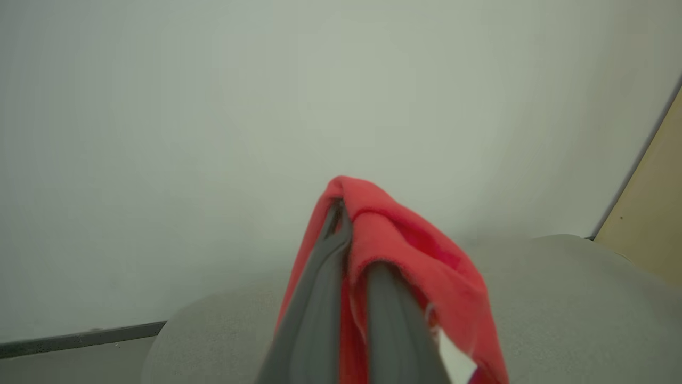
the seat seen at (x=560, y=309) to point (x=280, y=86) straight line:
25.5 inches
